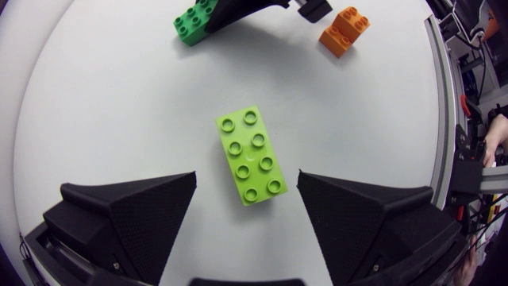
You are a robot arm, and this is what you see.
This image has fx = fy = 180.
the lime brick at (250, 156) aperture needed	1.2 inches
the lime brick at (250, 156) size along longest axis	2.4 inches
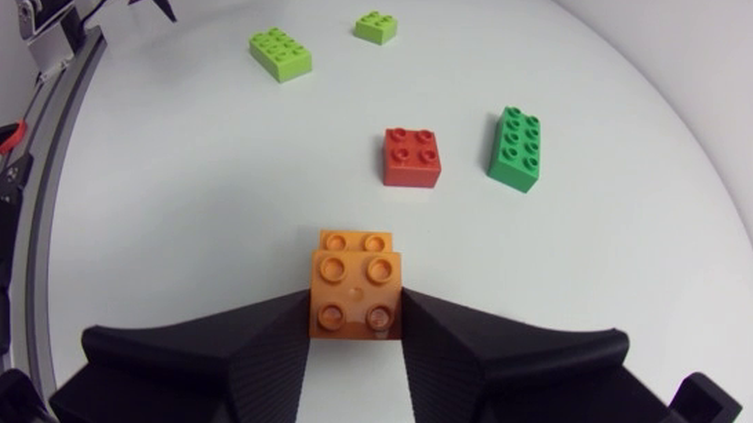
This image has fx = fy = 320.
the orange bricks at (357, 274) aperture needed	1.3 inches
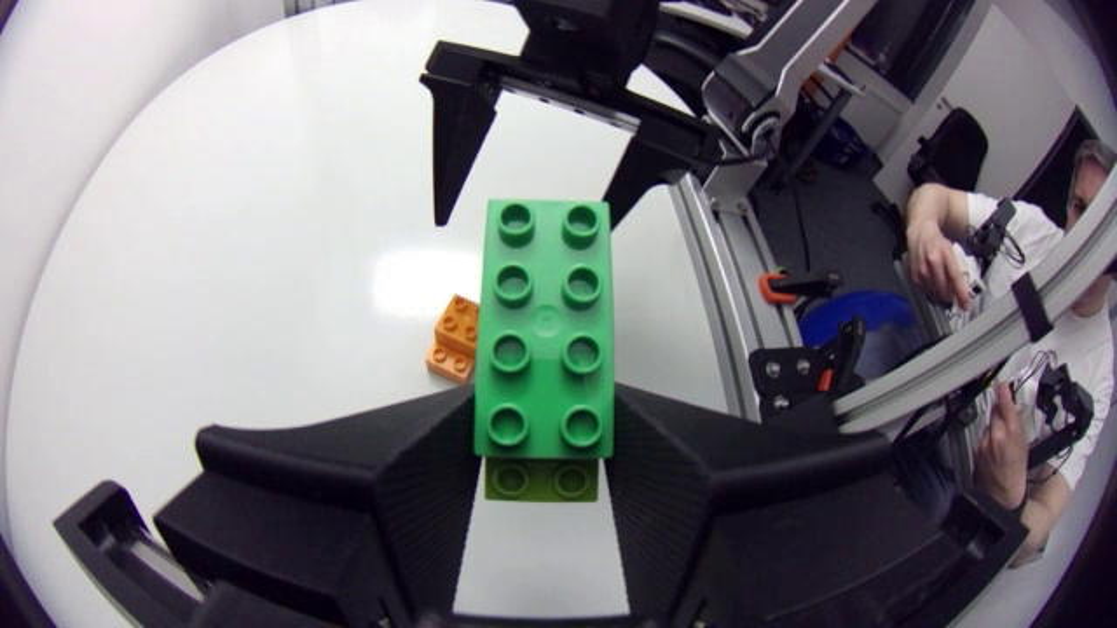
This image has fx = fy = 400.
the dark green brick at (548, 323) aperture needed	1.2 inches
